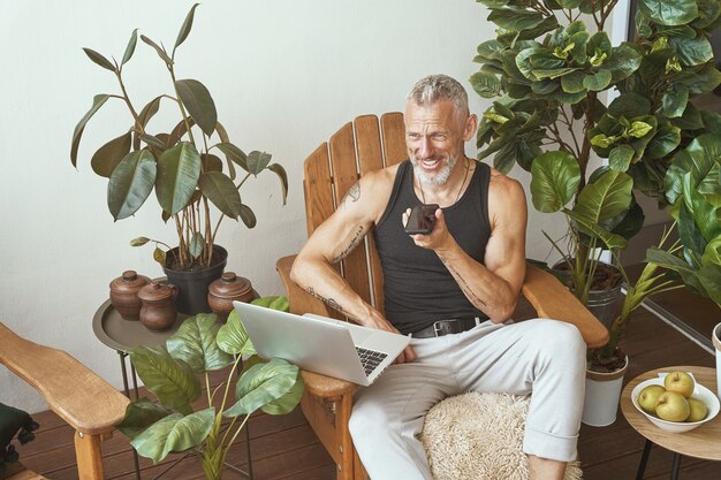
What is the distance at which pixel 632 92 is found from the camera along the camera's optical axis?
2818mm

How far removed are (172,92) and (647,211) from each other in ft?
6.90

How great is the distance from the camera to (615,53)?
2.71 m

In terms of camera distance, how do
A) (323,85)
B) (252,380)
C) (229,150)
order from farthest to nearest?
(323,85) → (229,150) → (252,380)

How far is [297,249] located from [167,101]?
0.74 metres

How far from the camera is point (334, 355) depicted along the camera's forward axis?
2.07 metres

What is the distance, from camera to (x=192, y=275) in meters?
2.62

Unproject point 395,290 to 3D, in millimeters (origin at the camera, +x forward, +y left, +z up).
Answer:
(2691, -110, -159)

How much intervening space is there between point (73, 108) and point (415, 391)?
4.62ft

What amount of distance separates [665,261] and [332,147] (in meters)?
1.08

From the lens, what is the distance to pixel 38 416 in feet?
9.98

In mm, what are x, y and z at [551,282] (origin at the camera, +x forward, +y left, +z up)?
(2654, -591, -132)

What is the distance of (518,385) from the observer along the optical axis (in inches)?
94.9

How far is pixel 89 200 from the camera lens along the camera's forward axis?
285cm

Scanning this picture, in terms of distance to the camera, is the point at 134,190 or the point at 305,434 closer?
the point at 134,190

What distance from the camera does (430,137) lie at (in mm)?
2504

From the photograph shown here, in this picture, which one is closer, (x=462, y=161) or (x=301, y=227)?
(x=462, y=161)

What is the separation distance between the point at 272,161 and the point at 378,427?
1.19 m

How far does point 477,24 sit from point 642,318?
1423mm

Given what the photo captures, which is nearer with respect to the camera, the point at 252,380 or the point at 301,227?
the point at 252,380

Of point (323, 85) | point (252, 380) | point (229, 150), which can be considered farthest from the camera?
point (323, 85)

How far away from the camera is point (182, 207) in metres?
2.34

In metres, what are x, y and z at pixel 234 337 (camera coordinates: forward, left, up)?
(2.26, 0.33, -0.26)
